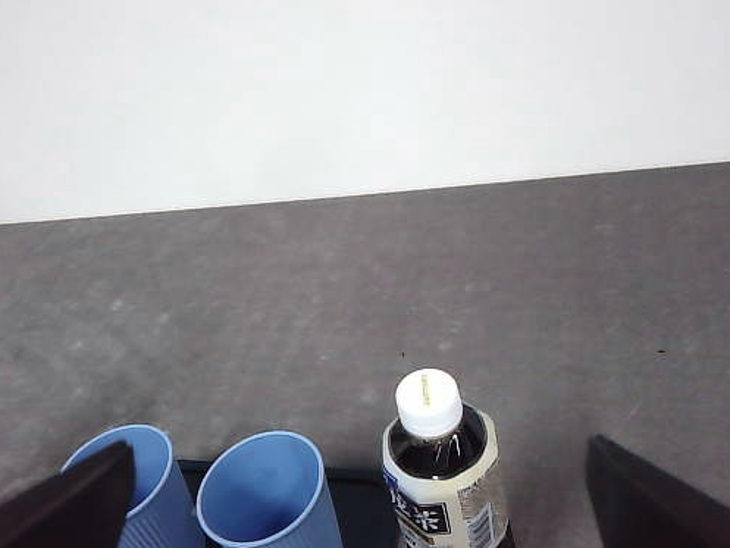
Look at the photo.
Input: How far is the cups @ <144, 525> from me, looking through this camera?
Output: 428 mm
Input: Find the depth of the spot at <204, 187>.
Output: 887 mm
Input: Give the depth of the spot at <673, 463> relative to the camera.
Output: 479 mm
